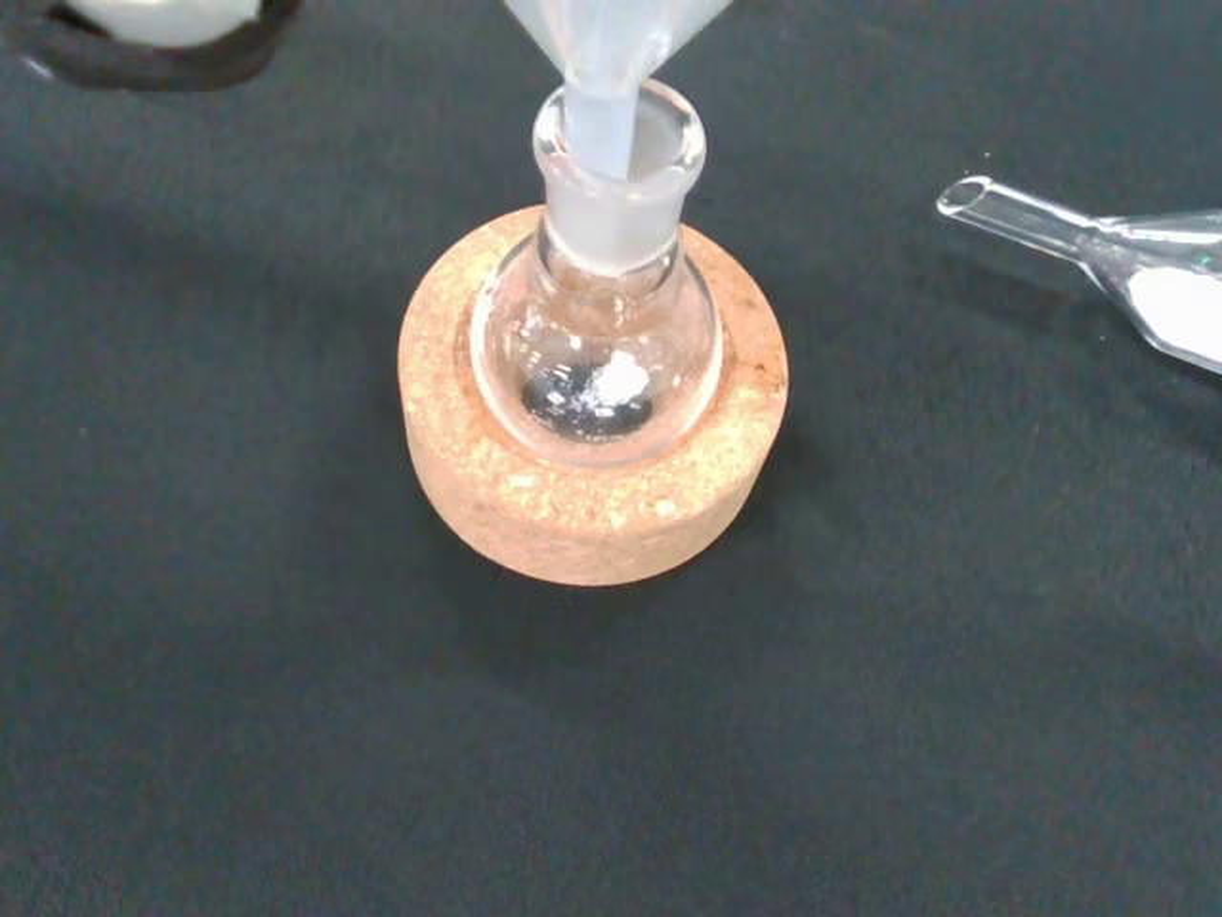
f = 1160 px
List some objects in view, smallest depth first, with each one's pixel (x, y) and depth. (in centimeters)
round-bottom glass flask: [594, 341]; 21.4 cm
clear glass funnel: [1165, 272]; 28.1 cm

